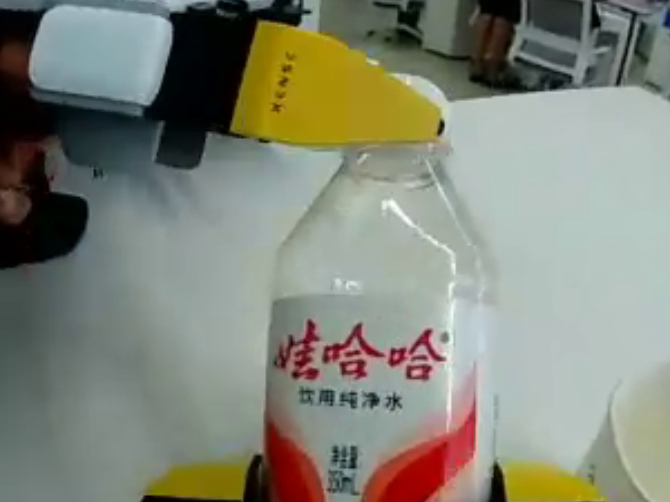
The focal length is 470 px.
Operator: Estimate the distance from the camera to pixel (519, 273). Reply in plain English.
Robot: The estimated depth of pixel (519, 273) from the camera is 29.9 centimetres.
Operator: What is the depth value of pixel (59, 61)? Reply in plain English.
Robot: Seen from the camera, pixel (59, 61) lies at a depth of 8.0 centimetres.
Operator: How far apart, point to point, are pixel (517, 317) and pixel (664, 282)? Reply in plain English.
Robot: Between pixel (517, 317) and pixel (664, 282), the distance is 14.4 centimetres.
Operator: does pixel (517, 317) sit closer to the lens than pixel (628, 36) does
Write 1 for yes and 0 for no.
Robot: 1
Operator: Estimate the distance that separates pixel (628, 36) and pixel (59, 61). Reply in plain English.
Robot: Measured in 3D, the distance from pixel (628, 36) to pixel (59, 61) is 374.7 centimetres.
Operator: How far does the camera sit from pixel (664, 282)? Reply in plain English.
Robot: Relative to the camera, pixel (664, 282) sits at a depth of 29.3 centimetres.
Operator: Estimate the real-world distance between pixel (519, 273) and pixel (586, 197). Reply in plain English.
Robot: The distance separating pixel (519, 273) and pixel (586, 197) is roughly 15.9 centimetres.
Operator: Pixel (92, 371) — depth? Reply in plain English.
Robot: Seen from the camera, pixel (92, 371) lies at a depth of 22.1 centimetres.
